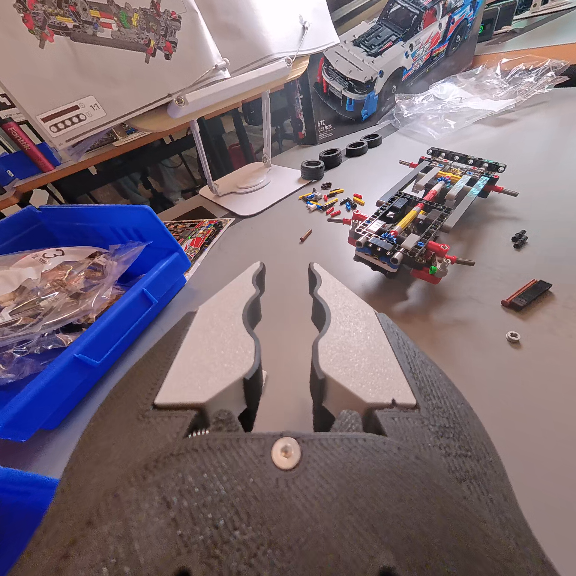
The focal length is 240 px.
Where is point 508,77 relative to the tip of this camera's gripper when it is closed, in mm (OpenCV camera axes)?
(429, -395, 317)

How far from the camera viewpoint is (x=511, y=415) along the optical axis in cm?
15.0

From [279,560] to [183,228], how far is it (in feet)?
1.502

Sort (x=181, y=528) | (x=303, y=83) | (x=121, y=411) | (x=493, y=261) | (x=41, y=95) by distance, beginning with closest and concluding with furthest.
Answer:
(x=181, y=528) < (x=121, y=411) < (x=493, y=261) < (x=41, y=95) < (x=303, y=83)

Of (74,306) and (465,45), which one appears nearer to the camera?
(74,306)

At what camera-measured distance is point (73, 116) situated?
10.69 inches

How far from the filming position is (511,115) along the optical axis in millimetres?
445

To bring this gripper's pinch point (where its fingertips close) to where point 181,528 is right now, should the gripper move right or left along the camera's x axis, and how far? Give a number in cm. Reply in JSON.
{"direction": "left", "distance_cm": 1.8}

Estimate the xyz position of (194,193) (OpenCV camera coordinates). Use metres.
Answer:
(-0.928, -0.931, 2.393)

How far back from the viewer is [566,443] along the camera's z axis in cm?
13.6

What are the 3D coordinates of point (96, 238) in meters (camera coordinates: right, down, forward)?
(-0.271, -0.071, 0.342)

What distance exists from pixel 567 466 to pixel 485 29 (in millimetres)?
1001

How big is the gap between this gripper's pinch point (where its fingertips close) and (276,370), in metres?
0.101

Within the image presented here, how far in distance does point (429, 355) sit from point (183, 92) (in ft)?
1.364

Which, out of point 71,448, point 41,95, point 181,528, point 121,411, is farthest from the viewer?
point 41,95

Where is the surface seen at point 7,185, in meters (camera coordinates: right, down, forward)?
(-1.450, -0.530, 1.247)

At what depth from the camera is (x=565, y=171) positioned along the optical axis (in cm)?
30.1

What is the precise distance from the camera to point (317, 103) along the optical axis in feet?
1.720

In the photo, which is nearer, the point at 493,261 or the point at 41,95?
the point at 493,261

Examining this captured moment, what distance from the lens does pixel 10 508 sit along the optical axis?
6.94 inches

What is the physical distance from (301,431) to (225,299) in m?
0.124

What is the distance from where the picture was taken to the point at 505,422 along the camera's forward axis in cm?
14.9

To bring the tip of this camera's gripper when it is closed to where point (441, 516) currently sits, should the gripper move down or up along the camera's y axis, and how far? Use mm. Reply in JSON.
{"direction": "down", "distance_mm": 54}

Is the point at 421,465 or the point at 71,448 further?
the point at 71,448

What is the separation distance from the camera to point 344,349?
0.260 feet

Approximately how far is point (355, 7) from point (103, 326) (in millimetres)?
658

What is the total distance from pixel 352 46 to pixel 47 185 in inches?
70.62
